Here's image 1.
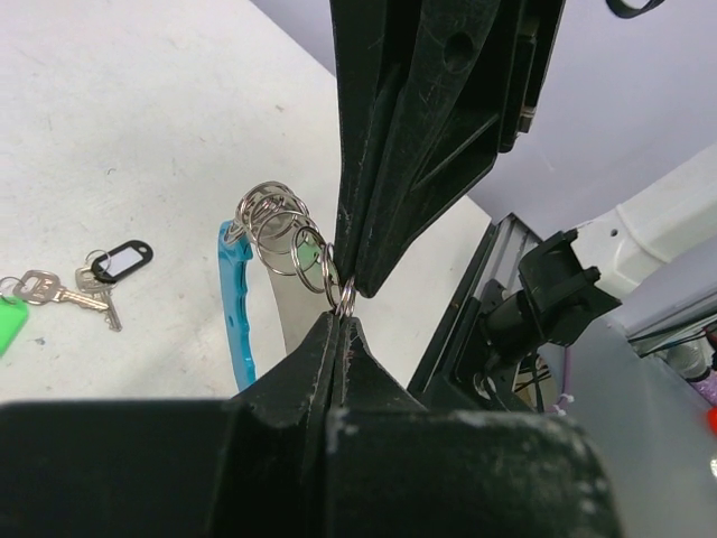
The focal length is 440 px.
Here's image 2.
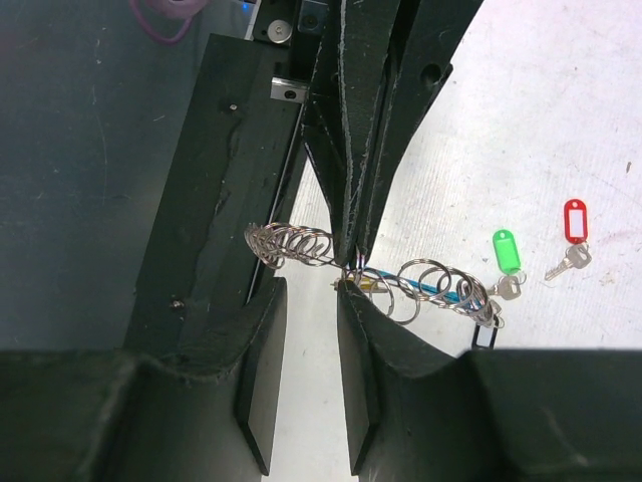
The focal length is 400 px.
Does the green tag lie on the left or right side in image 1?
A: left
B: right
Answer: A
